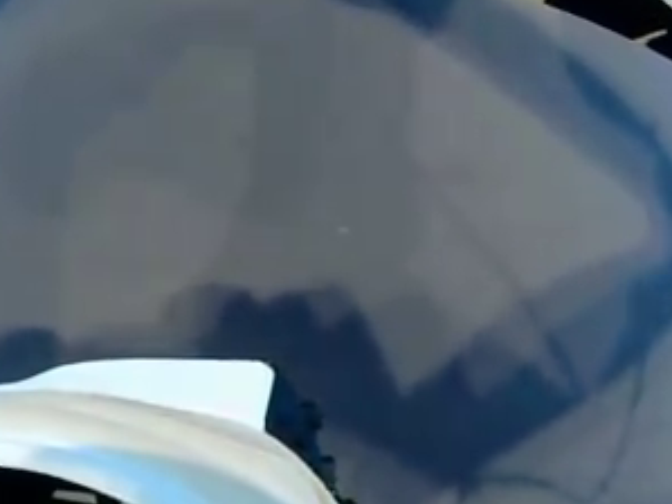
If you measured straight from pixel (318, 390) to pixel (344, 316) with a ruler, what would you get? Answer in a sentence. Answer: distance from pixel (318, 390) to pixel (344, 316) is roughly 5.6 centimeters
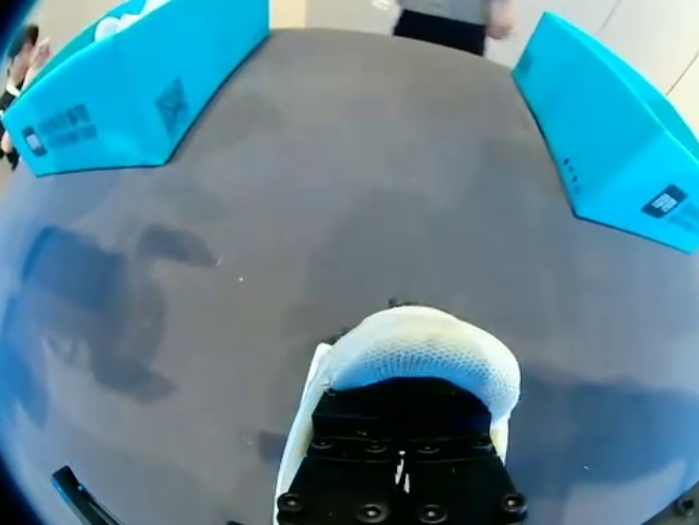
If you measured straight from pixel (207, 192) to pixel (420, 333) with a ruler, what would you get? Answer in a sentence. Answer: distance from pixel (207, 192) to pixel (420, 333) is roughly 20.5 centimeters
